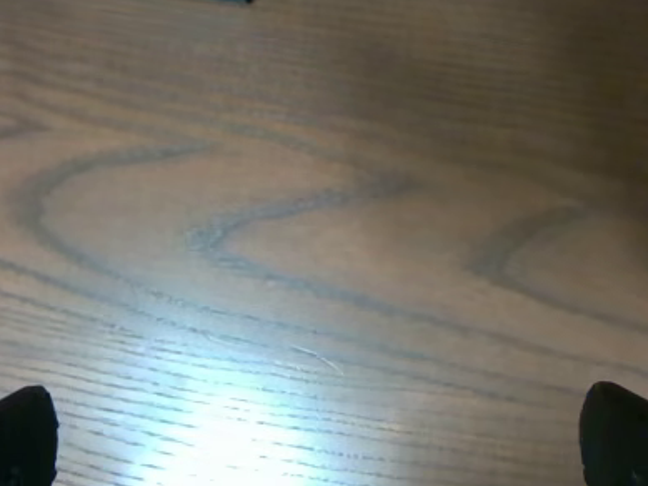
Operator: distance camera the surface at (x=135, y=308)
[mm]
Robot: 269 mm.
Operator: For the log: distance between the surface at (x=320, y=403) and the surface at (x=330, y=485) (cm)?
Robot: 3.9 cm.
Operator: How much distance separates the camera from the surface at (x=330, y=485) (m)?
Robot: 0.263 m.
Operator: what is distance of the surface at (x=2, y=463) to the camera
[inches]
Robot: 3.2 in.
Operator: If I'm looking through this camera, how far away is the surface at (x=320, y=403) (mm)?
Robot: 264 mm.
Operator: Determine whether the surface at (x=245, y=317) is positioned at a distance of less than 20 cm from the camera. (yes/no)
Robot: No.
